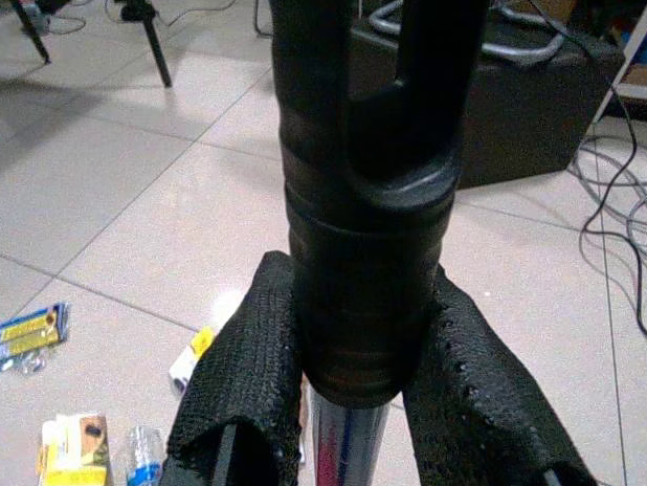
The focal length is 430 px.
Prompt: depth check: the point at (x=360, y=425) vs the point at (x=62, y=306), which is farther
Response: The point at (x=62, y=306).

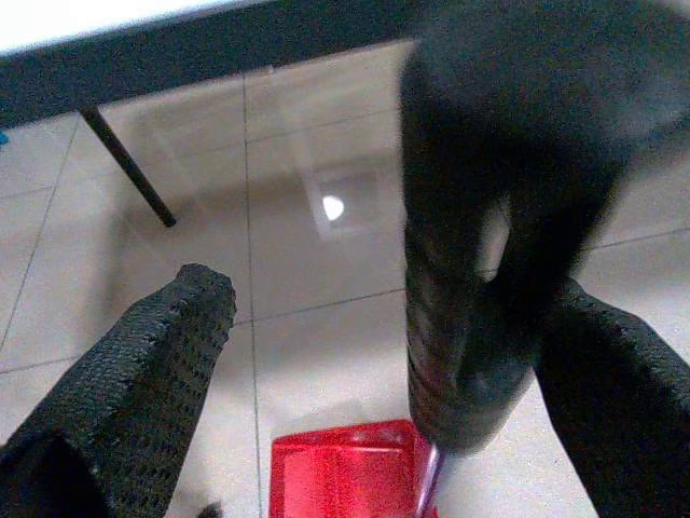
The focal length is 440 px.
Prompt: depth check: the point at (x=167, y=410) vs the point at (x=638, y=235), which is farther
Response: The point at (x=638, y=235).

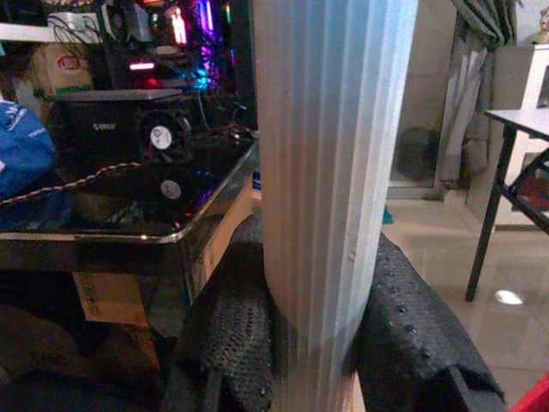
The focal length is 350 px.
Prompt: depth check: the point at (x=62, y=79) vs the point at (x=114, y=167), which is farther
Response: The point at (x=62, y=79).

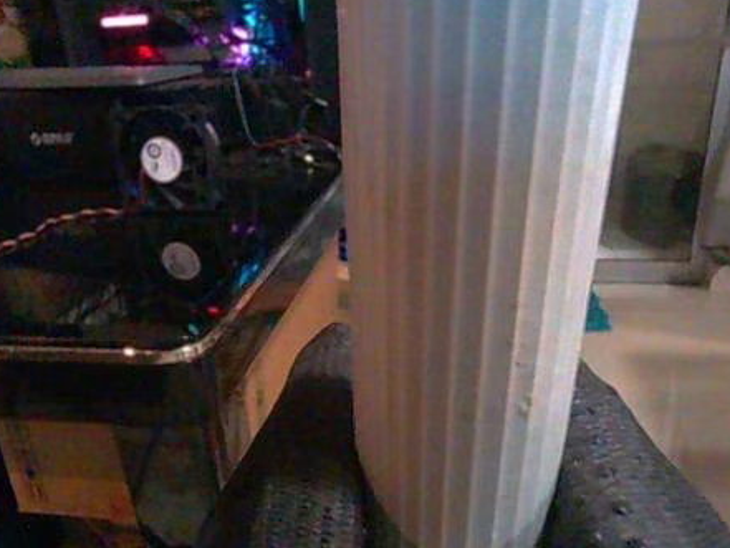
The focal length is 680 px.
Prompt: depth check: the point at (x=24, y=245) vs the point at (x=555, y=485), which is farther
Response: The point at (x=24, y=245).

